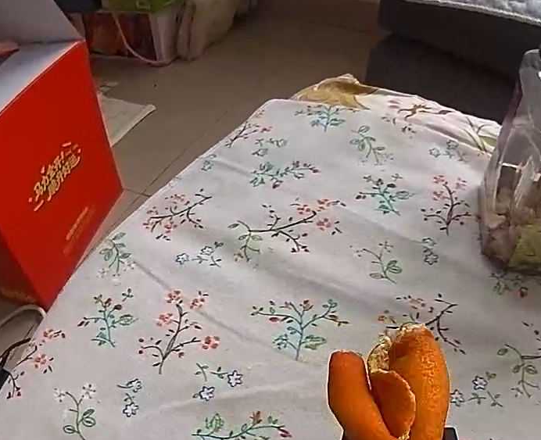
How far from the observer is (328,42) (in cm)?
115.2

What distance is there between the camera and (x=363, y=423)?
95 millimetres

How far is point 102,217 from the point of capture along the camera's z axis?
750mm

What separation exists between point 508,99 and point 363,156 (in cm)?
27.7

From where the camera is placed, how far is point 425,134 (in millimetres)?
391

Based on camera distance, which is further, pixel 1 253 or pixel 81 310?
pixel 1 253

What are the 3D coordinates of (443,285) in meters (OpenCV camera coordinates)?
(0.112, 0.041, 0.296)

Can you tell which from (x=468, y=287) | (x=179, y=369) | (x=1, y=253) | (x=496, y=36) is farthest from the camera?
(x=1, y=253)

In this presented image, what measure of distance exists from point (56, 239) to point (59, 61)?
0.24 meters

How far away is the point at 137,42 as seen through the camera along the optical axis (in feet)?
3.63

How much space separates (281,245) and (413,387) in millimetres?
233

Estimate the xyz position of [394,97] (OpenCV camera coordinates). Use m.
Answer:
(0.112, -0.120, 0.444)

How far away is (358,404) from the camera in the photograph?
99 mm

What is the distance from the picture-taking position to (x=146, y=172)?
0.83 metres

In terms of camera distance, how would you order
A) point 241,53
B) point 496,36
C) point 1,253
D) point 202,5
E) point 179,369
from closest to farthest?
1. point 179,369
2. point 496,36
3. point 1,253
4. point 202,5
5. point 241,53

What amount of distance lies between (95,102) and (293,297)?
51.9 cm

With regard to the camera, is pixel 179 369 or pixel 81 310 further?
pixel 81 310

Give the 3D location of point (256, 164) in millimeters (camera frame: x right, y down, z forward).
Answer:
(-12, -45, 394)

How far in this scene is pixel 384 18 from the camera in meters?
0.60

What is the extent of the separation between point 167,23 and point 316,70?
1.219 feet

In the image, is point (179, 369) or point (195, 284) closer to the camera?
point (179, 369)

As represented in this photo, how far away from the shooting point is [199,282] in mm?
315

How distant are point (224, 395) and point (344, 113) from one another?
0.874 feet
